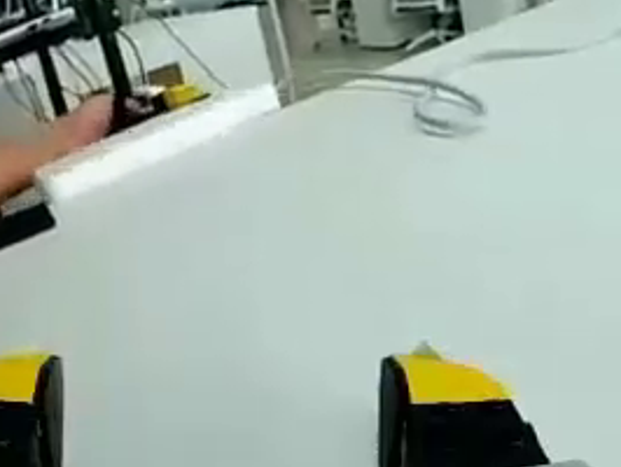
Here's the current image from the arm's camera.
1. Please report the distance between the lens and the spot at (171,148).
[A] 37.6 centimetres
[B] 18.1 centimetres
A
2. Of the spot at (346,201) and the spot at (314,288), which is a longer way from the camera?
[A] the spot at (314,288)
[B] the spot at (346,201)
B
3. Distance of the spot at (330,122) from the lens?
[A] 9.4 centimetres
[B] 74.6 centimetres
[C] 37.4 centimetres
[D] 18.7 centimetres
C
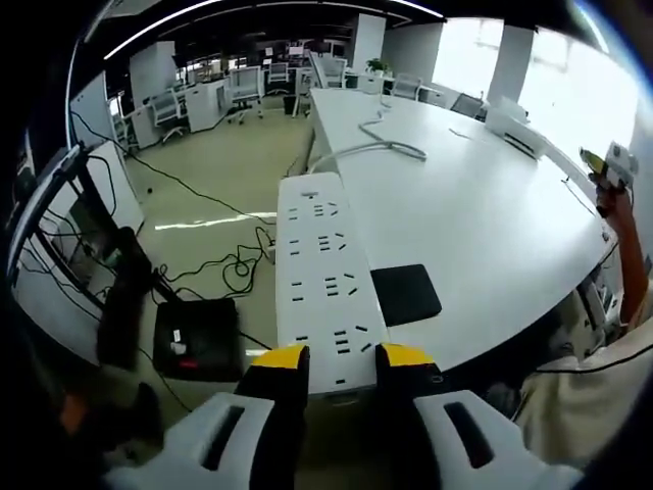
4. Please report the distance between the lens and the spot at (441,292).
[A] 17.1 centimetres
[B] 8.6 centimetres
A
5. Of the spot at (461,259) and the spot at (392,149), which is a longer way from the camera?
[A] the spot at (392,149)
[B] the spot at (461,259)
A
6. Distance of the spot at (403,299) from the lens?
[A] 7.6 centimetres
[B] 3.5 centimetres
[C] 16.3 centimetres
C
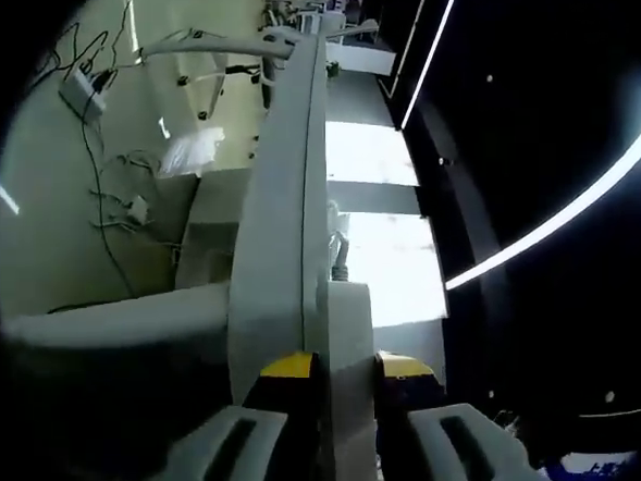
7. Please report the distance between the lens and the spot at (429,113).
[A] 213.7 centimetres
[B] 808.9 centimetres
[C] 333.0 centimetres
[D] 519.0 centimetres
C
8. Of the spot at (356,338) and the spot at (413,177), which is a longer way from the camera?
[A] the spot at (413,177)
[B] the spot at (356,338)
A
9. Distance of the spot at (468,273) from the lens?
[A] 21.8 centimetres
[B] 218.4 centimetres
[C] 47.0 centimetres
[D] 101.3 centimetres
B
